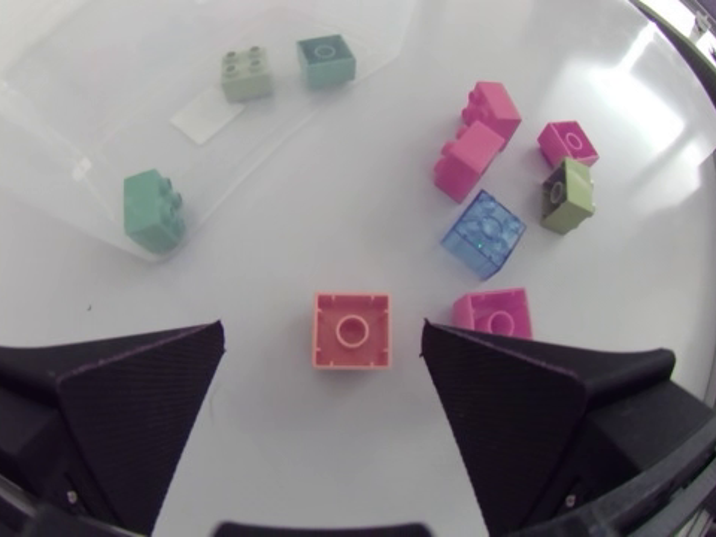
Query: what depth is the red brick at pixel 492,312 at
A. 14.6 cm B. 7.8 cm C. 4.2 cm D. 2.2 cm
Result: A. 14.6 cm
Query: Guess how far the spot at pixel 366,200 is from the lens.
A. 11.4 cm B. 27.5 cm C. 17.7 cm
Result: C. 17.7 cm
Query: Which has more distance from the camera: the orange brick at pixel 354,328 or the spot at pixel 360,63?
A. the orange brick at pixel 354,328 B. the spot at pixel 360,63
Result: B. the spot at pixel 360,63
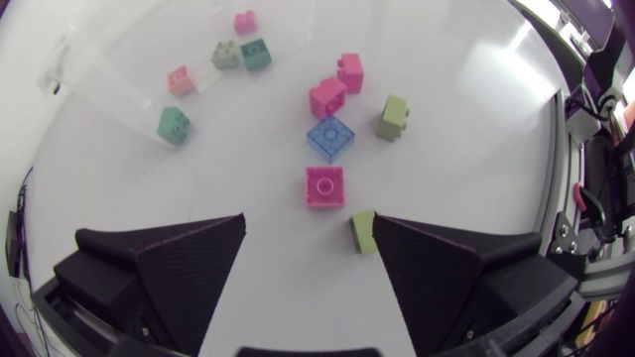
Query: what depth is the red brick at pixel 324,186 at
A. 18.3 cm B. 2.5 cm C. 9.4 cm D. 4.9 cm
Result: A. 18.3 cm
Query: Guess how far the spot at pixel 310,316 is from the lens.
A. 29.9 cm B. 15.9 cm C. 56.3 cm
Result: B. 15.9 cm
Query: Which has more distance from the camera: the yellow-green brick at pixel 364,230 or the spot at pixel 378,159?
A. the yellow-green brick at pixel 364,230 B. the spot at pixel 378,159
Result: B. the spot at pixel 378,159
